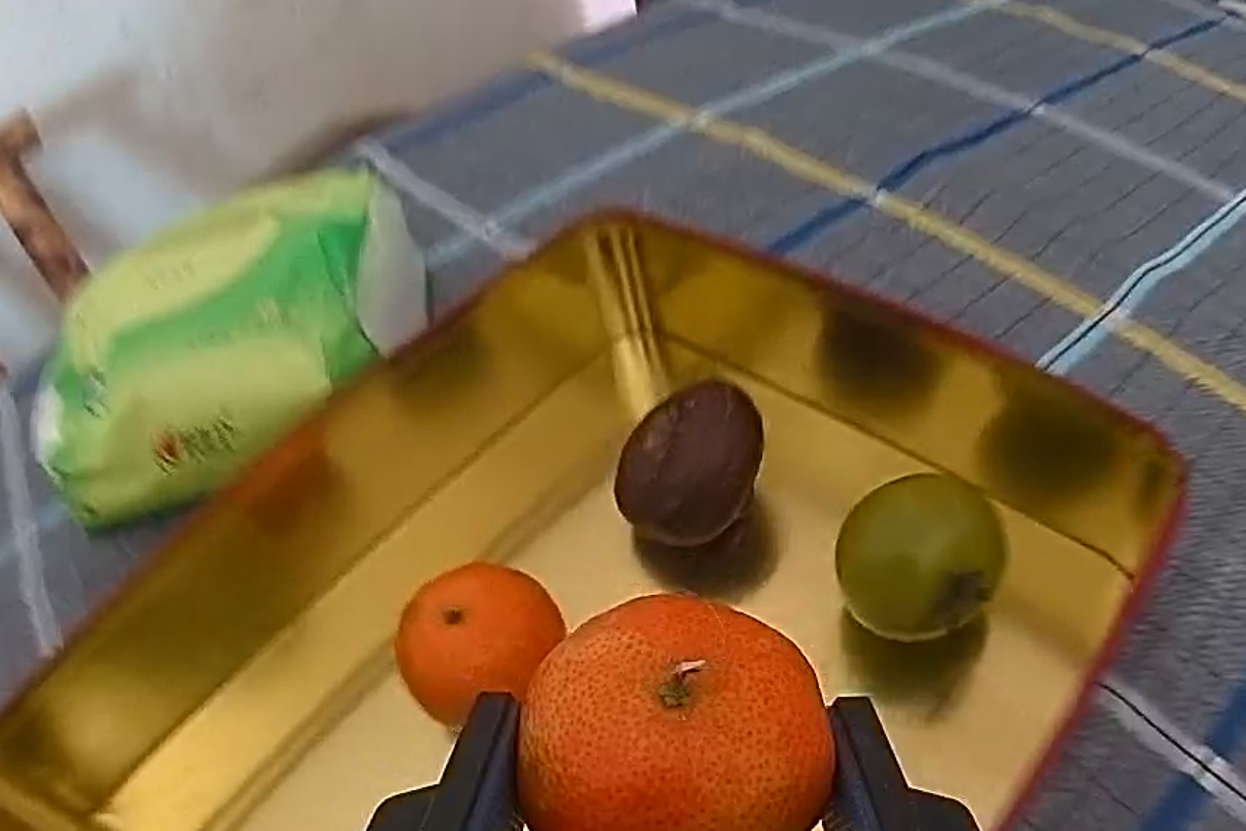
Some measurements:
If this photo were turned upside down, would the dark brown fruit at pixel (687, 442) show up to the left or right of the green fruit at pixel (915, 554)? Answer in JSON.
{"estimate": "right"}

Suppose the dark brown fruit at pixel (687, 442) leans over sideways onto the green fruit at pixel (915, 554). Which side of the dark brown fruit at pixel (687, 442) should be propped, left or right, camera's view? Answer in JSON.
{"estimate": "right"}

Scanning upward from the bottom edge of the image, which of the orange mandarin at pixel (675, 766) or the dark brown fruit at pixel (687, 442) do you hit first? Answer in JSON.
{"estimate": "the orange mandarin"}

